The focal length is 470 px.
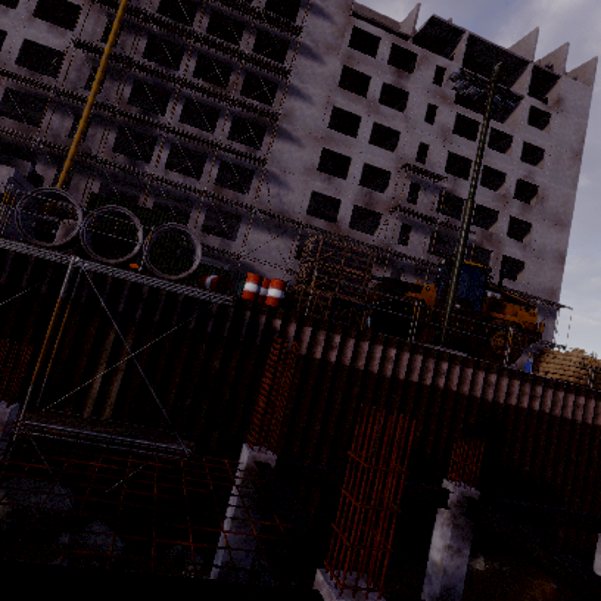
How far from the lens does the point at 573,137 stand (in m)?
47.9

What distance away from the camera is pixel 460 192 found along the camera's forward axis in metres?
44.0

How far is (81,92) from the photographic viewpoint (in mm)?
34821

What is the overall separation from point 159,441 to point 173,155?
34144mm

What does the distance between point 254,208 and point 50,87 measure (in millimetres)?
16616

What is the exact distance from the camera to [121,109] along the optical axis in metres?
34.0

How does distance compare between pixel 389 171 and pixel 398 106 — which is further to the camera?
pixel 398 106

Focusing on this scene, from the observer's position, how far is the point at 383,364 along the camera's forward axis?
1562 centimetres

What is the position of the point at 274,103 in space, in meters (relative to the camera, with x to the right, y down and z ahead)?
(-2.16, -16.82, 38.97)

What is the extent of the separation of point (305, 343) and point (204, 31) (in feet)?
110

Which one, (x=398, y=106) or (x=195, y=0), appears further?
(x=398, y=106)

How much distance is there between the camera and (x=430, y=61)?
142 feet

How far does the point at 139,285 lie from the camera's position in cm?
1352

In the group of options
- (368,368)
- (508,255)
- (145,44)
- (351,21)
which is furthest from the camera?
(508,255)

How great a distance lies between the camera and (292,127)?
129ft

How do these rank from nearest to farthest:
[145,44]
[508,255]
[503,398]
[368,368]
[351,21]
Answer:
1. [368,368]
2. [503,398]
3. [145,44]
4. [351,21]
5. [508,255]

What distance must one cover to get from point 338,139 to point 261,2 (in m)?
13.3

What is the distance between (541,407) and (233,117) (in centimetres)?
3313

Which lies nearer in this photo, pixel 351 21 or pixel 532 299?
pixel 351 21

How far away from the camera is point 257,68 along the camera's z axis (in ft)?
126

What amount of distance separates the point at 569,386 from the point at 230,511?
13.8 metres

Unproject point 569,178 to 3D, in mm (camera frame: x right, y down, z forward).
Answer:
(27898, -12709, 47652)

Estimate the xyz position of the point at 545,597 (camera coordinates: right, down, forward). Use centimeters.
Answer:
(723, 866, 1445)
